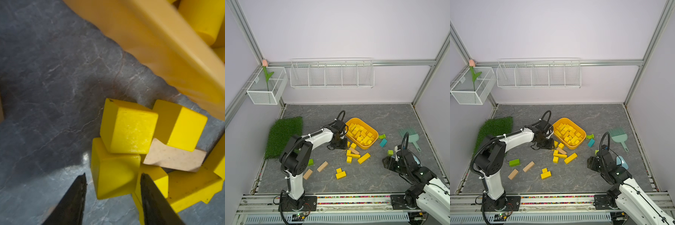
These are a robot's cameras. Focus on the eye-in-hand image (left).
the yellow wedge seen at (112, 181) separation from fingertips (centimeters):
1.2
